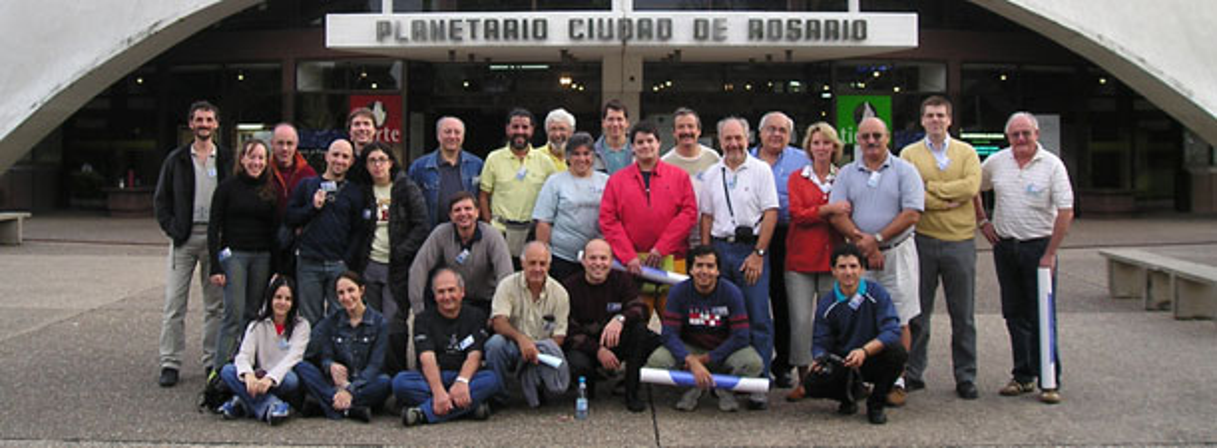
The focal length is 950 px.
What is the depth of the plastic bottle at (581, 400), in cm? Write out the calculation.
Edge pixels: (581, 375), (581, 419)
True span ~ 23.7 cm
Apparent span = 419 - 375 = 44 px
Distance from the camera = focal length * true span / apparent span = 950 * 23.7 / 44 = 511.7 cm
